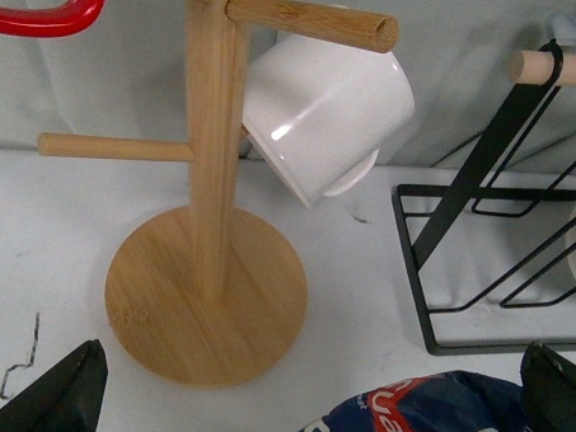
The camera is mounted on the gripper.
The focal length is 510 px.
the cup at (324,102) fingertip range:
13 cm
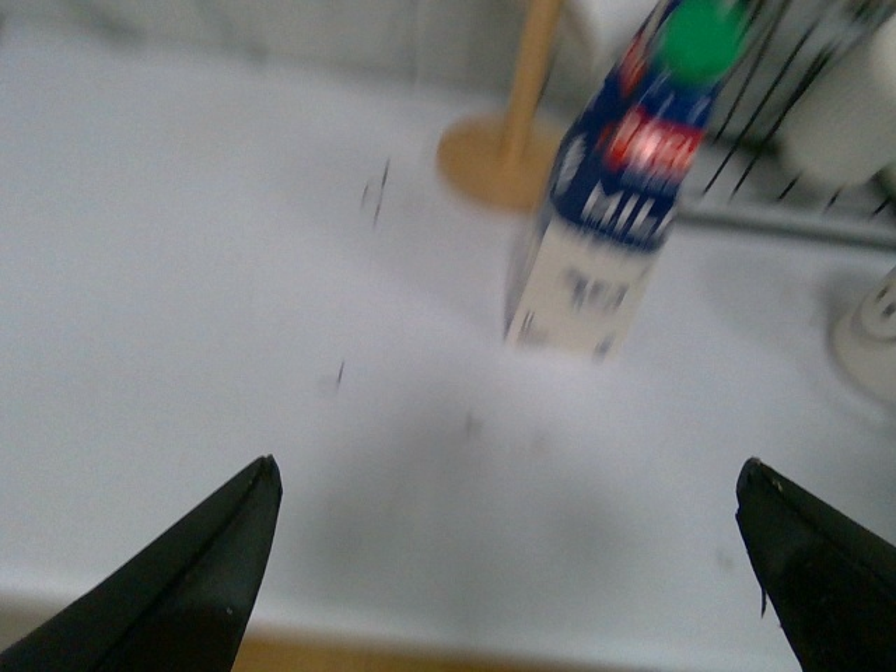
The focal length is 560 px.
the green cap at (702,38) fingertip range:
22 cm
